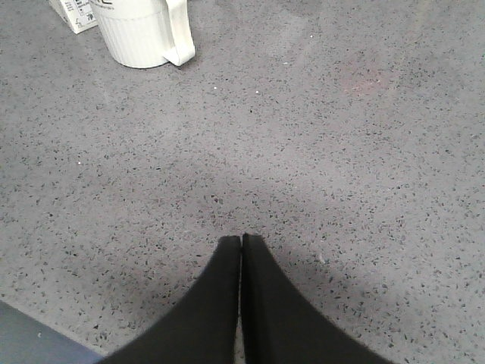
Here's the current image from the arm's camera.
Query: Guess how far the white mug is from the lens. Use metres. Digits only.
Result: 0.330
